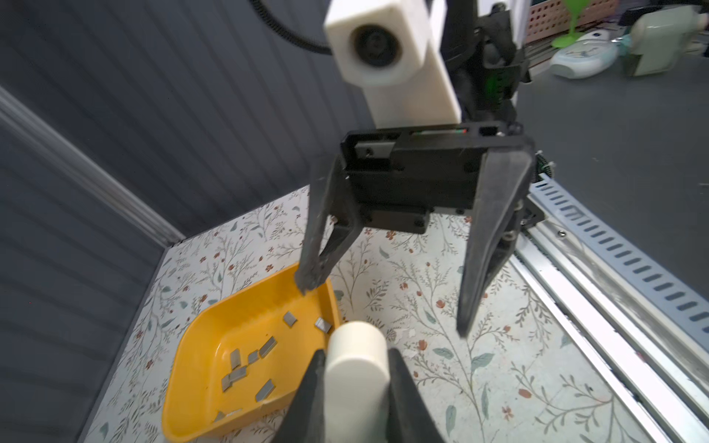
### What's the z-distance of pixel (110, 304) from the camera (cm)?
53.9 centimeters

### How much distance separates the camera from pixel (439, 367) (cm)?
29.3 centimeters

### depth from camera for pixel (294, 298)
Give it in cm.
41.9 centimeters

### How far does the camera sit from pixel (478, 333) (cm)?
30.2 centimeters

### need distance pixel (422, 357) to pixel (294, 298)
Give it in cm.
21.9 centimeters

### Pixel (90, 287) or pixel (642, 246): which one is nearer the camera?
Pixel (642, 246)

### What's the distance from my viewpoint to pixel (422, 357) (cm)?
30.6 centimeters

